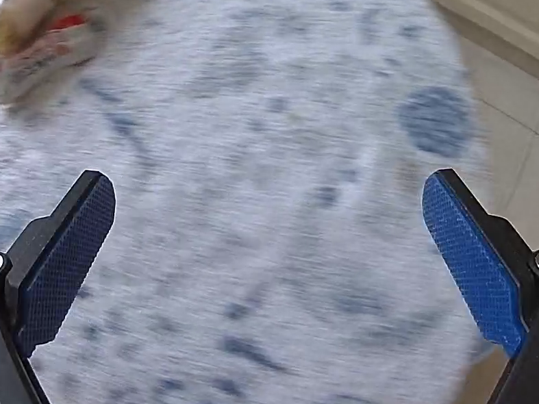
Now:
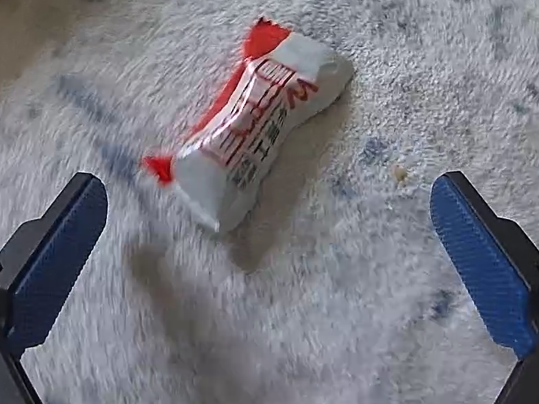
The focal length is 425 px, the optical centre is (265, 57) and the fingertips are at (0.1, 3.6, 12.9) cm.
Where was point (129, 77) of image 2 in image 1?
[129, 74]
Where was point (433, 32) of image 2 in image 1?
[319, 31]
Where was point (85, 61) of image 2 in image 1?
[98, 68]
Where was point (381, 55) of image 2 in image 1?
[283, 48]
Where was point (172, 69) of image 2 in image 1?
[155, 68]
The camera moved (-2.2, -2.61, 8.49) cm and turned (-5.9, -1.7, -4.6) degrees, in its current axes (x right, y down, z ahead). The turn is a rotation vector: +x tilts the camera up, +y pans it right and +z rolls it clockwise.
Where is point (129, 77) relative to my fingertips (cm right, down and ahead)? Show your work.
In image 1: (129, 74)
Lens distortion: small
Without the rotation = (129, 74) rotated by (5.9, 1.7, 4.6) degrees = (143, 20)
Disparity in y = 20 - 77 = -57 px
Pixels from centre = 20 - 57 = -37 px
Depth = (focal length * move down - pixels from centre * move ahead) / disparity = (425 * (-2.61) - (-37) * 8.49) / (-57) = (-1109.25 - (-314.13)) / (-57) = -795.12 / (-57) = 13.9 cm
Right of the camera = (x - centre x) * depth / focal length = (129 - 265) * 13.9 / 425 = -4.4 cm
Down from the camera = (y - centre y) * depth / focal length = (77 - 57) * 13.9 / 425 = 0.7 cm
Offset = (right, down, depth) - fingertips = (-4.4, 0.7, 13.9) - (0.1, 3.6, 12.9) = (-4.5, -2.9, 1.0) cm
Between the fingers? no
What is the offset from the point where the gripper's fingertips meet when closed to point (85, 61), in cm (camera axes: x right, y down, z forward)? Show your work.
In image 1: (98, 68)
Lens distortion: large, but it mostly cancels out here
Without the rotation = (98, 68) rotated by (5.9, 1.7, 4.6) degrees = (113, 11)
Disparity in y = 11 - 61 = -50 px
Pixels from centre = 11 - 57 = -46 px
Depth = (focal length * move down - pixels from centre * move ahead) / disparity = (425 * (-2.61) - (-46) * 8.49) / (-50) = (-1109.25 - (-390.54)) / (-50) = -718.71 / (-50) = 14.4 cm
Right of the camera ≈ -6.5 cm
Down from the camera ≈ 0.1 cm
Offset = (right, down, depth) - fingertips = (-6.5, 0.1, 14.4) - (0.1, 3.6, 12.9) = (-6.6, -3.5, 1.5) cm
Between the fingers? no
